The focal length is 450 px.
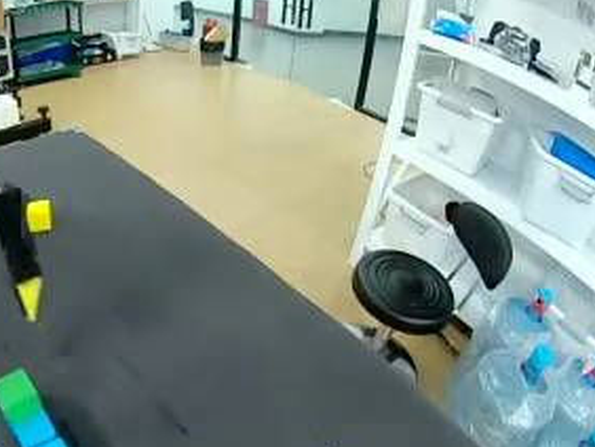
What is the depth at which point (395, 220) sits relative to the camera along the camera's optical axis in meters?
1.620

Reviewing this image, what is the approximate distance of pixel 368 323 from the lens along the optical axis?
1.567 m

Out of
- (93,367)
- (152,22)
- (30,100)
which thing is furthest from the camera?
(152,22)

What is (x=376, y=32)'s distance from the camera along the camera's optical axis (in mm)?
3127

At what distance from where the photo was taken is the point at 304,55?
3665 mm

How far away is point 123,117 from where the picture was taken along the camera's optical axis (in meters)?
2.737

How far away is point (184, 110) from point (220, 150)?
661mm

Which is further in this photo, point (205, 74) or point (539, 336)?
point (205, 74)

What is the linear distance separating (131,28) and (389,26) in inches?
100.19

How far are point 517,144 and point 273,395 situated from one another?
153.8 centimetres

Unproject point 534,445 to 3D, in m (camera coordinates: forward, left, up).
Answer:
(0.898, -0.629, -0.492)

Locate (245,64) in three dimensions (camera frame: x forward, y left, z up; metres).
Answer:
(4.120, 0.420, 1.548)

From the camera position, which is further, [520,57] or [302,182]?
[302,182]

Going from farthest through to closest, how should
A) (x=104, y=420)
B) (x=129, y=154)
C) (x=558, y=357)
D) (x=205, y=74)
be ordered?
(x=205, y=74) → (x=129, y=154) → (x=558, y=357) → (x=104, y=420)

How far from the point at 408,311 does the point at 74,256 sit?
842 millimetres

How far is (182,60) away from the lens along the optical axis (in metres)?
4.079

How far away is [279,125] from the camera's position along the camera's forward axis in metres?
2.958

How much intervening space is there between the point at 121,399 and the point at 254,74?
152.30 inches

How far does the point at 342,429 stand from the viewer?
37.6 centimetres

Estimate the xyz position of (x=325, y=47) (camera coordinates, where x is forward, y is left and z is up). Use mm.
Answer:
(3506, -301, 1455)

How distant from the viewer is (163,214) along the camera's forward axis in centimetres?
60.2

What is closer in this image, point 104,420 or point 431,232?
point 104,420

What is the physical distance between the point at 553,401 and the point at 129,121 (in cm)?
267.8
